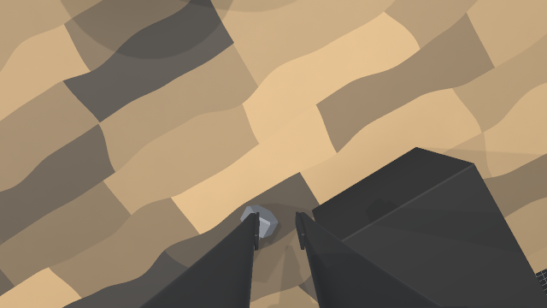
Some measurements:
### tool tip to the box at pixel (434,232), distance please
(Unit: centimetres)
My estimate: 9.6 cm.

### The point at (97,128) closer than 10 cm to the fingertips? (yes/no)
No.

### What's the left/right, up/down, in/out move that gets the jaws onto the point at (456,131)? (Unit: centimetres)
14.6 cm right, 3.5 cm up and 7.9 cm forward, gripper frame.

